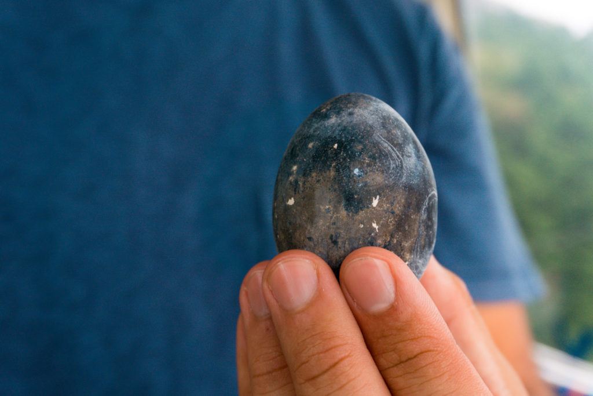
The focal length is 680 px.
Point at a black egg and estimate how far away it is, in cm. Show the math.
Location: (356, 186)
Edge pixels: (303, 122), (425, 266)
Size in pixels = sqrt((425 - 303)**2 + (266 - 122)**2) = 189 px
Real size ~ 5.0 cm
Depth = focal length * real size / size in pixels = 680 * 5.0 / 189 = 18.0 cm
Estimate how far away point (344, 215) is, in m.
0.175
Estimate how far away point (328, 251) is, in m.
0.177
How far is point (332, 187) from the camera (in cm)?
17.6
